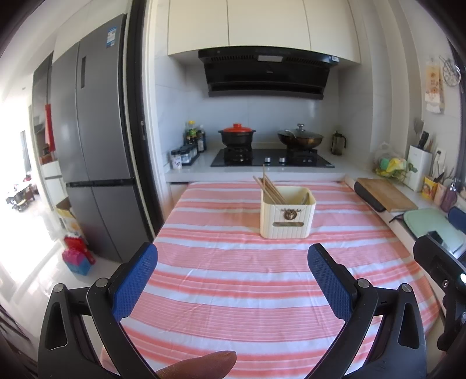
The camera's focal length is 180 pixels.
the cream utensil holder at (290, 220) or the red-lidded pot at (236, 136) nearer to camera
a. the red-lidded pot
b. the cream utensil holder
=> b
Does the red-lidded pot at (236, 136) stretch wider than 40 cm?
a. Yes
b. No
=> b
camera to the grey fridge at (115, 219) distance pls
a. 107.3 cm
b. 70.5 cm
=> a
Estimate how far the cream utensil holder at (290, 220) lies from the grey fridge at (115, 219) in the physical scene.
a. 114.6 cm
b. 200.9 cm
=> a
